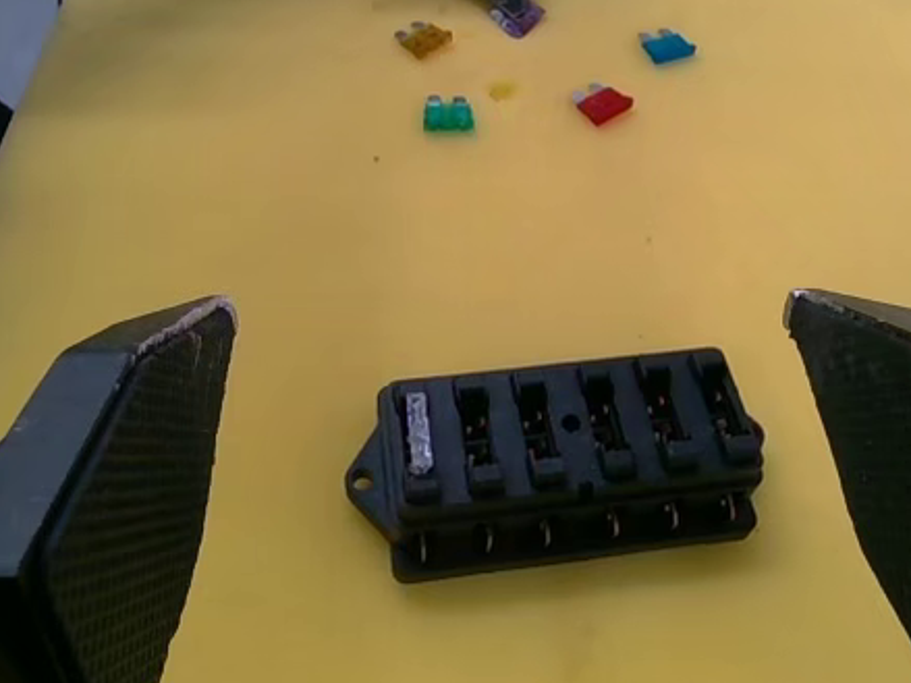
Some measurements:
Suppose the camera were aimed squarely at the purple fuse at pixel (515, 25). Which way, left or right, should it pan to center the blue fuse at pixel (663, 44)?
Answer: right
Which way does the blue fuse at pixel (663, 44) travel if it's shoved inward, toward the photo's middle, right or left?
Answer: left
